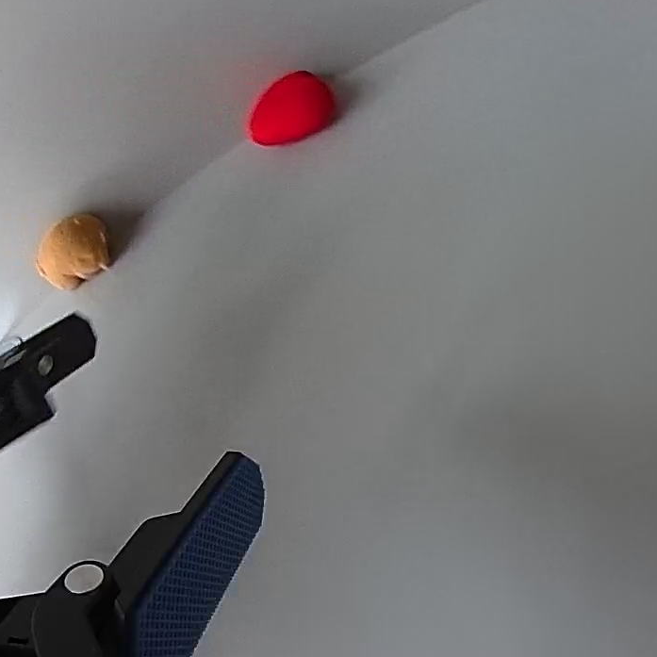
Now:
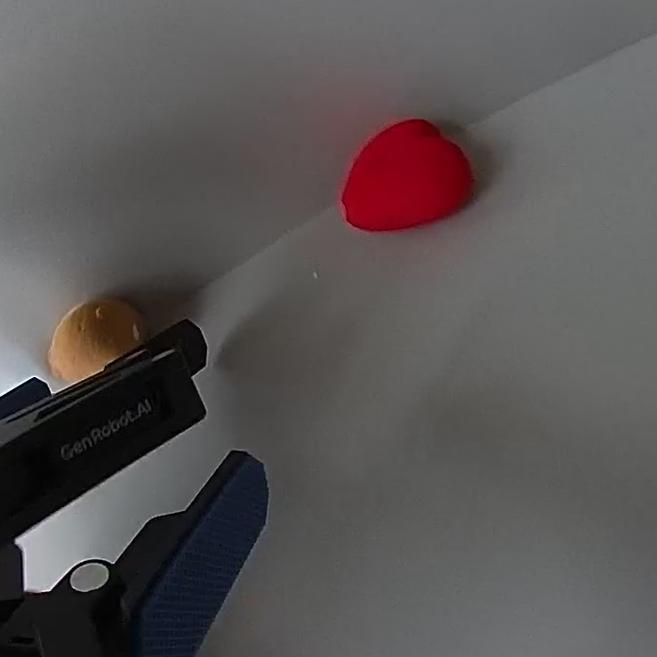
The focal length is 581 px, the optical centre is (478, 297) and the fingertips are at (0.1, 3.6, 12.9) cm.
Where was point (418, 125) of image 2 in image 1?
[304, 78]
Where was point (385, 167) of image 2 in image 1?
[284, 116]
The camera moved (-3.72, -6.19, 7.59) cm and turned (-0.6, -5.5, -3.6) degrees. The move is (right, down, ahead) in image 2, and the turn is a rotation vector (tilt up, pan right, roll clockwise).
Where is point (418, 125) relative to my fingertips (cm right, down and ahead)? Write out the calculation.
In image 1: (304, 78)
Lens distortion: too large to triangulate
Estimated depth ≈ 20.7 cm
Right of the camera ≈ -2.2 cm
Down from the camera ≈ -6.3 cm
From the fingertips = (right, down, depth) - fingertips = (-2.2, -6.3, 20.7) - (0.1, 3.6, 12.9) = (-2.3, -9.9, 7.8) cm
Between the fingers? no
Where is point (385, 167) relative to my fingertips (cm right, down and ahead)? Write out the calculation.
In image 1: (284, 116)
Lens distortion: too large to triangulate
Estimated depth ≈ 19.9 cm
Right of the camera ≈ -3.3 cm
Down from the camera ≈ -4.6 cm
From the fingertips = (right, down, depth) - fingertips = (-3.3, -4.6, 19.9) - (0.1, 3.6, 12.9) = (-3.4, -8.2, 7.0) cm
Between the fingers? no
